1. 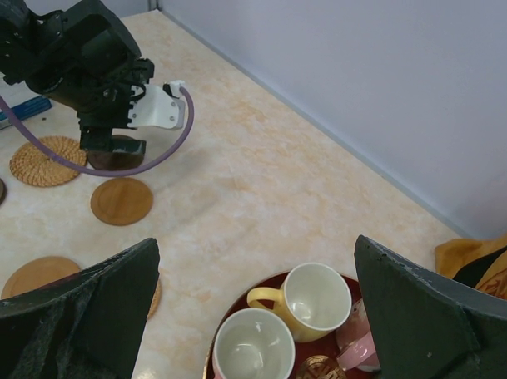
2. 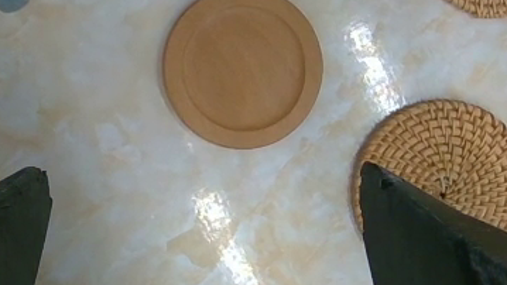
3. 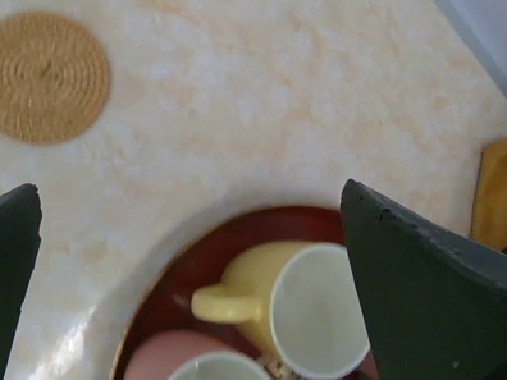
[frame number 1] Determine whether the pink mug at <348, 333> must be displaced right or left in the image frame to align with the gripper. Left
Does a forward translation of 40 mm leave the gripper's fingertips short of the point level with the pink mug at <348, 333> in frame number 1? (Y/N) Y
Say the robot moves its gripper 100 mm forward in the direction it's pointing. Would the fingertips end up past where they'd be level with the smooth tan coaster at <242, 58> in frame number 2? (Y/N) N
